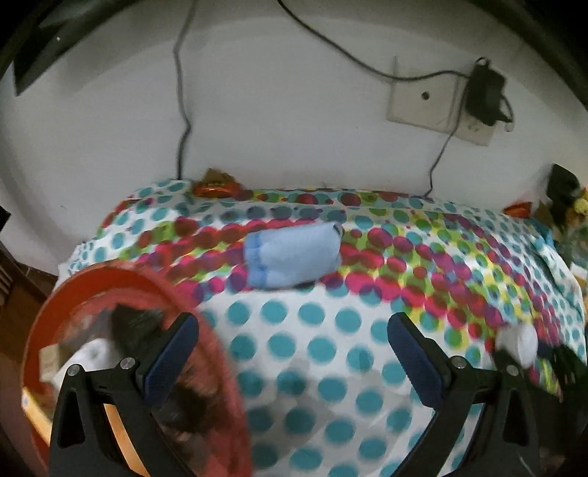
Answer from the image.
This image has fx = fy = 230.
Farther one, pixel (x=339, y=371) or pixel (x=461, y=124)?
My answer is pixel (x=461, y=124).
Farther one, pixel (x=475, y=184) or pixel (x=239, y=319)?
My answer is pixel (x=475, y=184).
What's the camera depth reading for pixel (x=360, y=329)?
It's about 191 mm away.
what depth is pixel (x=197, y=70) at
Roughly 188 mm.
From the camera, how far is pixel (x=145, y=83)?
189 mm from the camera.
